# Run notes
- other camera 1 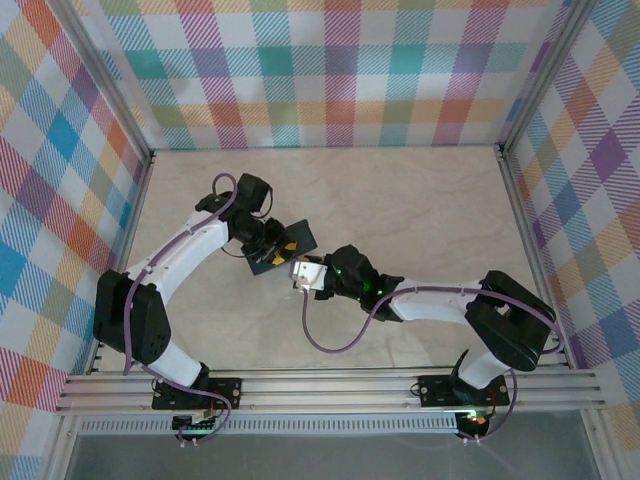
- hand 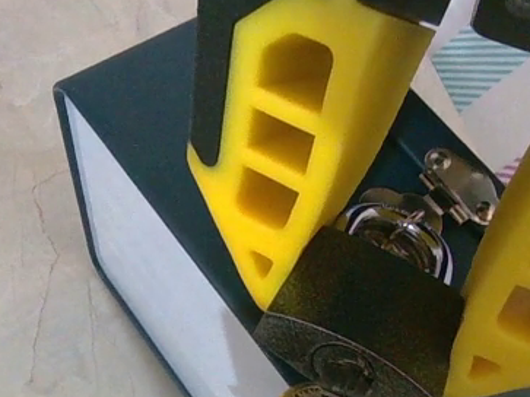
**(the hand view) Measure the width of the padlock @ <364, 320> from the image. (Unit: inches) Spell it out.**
one inch

